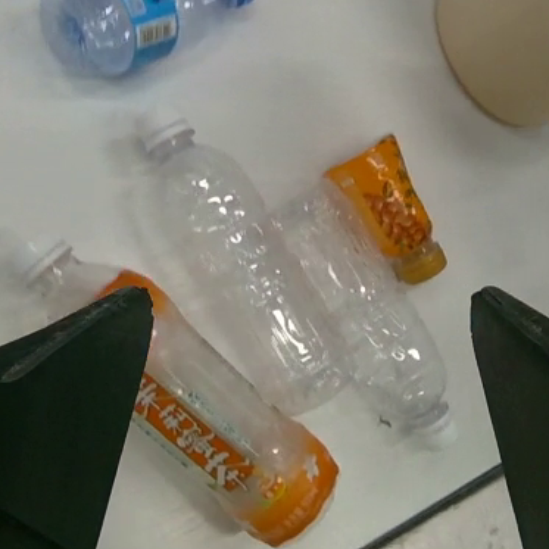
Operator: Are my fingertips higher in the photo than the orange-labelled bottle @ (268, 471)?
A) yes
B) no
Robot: A
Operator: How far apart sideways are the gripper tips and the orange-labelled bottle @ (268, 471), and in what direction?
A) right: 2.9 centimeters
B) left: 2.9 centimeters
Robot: B
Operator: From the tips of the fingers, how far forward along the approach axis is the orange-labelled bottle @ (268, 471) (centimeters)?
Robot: 1.0 centimeters
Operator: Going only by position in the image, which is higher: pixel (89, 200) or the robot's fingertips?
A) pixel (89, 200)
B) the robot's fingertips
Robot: A
